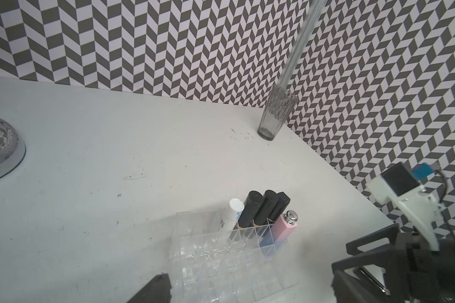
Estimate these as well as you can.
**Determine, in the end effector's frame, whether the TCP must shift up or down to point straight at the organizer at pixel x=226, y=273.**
Down

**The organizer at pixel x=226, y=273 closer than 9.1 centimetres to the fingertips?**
No

